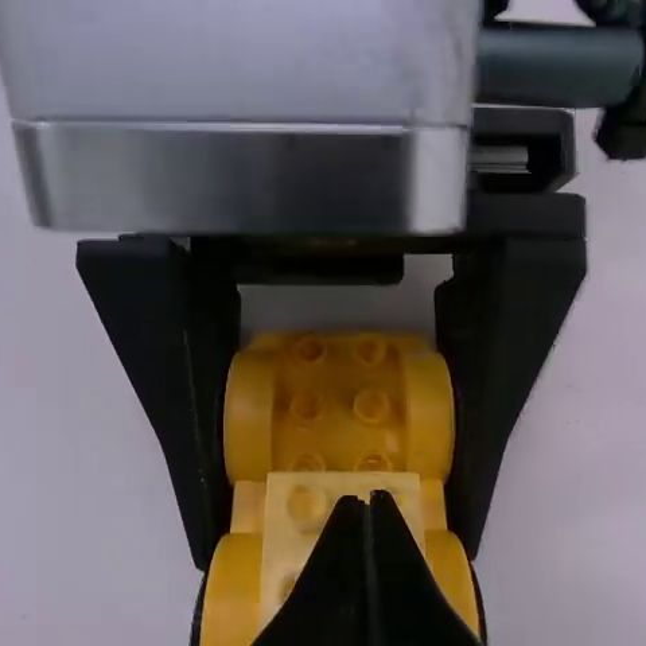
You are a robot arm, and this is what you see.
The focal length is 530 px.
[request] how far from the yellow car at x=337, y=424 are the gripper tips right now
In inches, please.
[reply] 1.3 inches
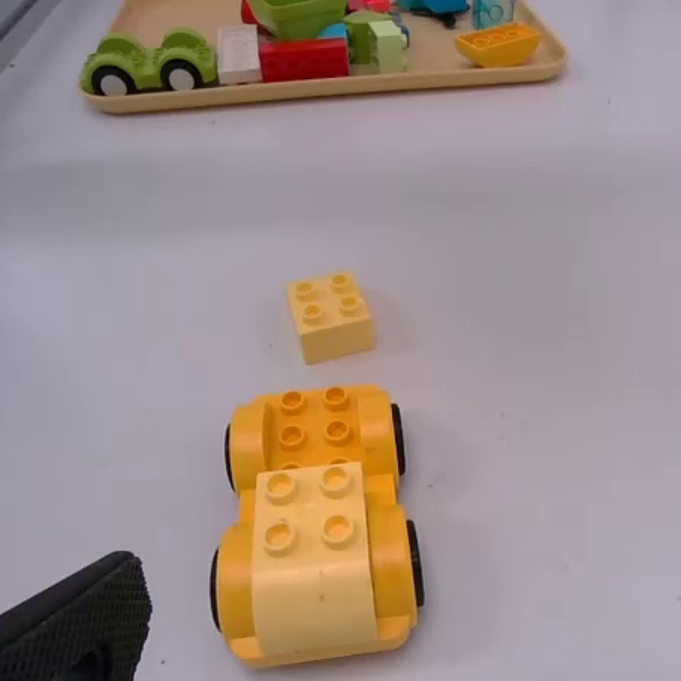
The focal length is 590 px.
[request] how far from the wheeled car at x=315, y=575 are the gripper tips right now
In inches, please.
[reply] 2.9 inches
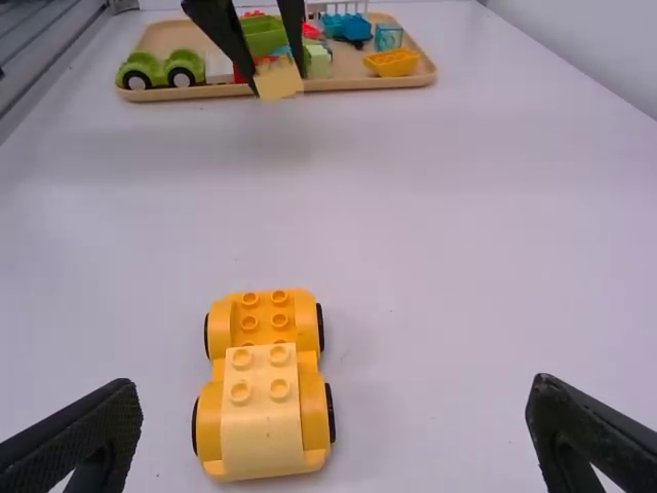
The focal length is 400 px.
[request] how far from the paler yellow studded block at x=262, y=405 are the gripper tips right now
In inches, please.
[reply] 3.2 inches
